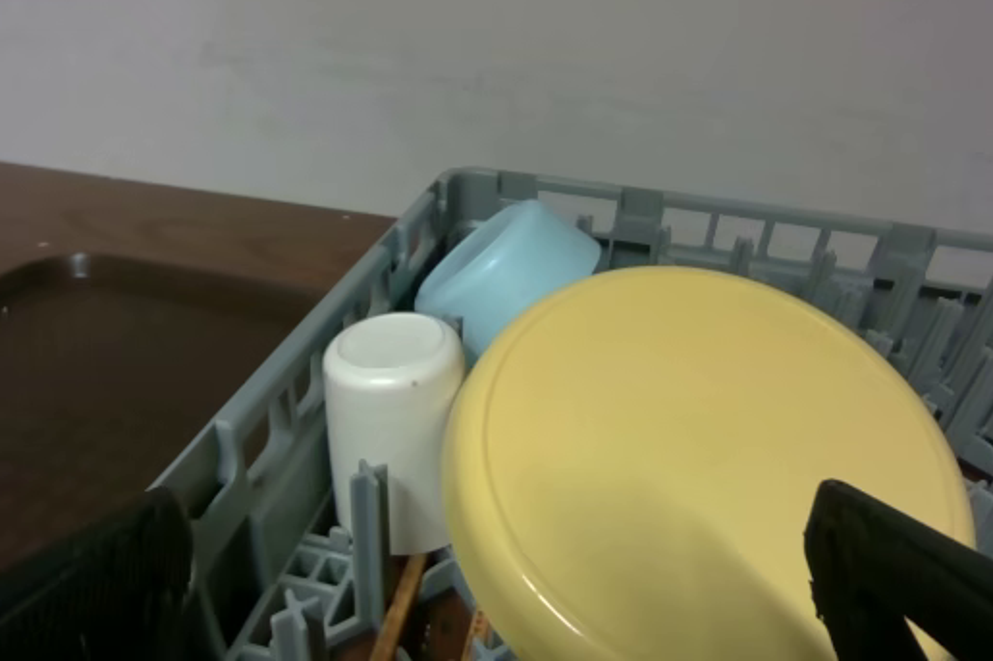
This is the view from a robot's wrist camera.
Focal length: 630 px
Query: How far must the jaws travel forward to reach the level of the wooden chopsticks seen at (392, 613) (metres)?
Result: 0.103 m
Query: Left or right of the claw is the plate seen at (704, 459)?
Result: right
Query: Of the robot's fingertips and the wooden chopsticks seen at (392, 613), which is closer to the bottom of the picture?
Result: the wooden chopsticks seen at (392, 613)
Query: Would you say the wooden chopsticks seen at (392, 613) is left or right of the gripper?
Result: left
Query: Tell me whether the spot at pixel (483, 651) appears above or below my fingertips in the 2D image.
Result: below
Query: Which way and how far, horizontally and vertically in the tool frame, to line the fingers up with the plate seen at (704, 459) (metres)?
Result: 0.073 m right, then 0.061 m down
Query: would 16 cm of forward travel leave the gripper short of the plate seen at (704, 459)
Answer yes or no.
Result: no
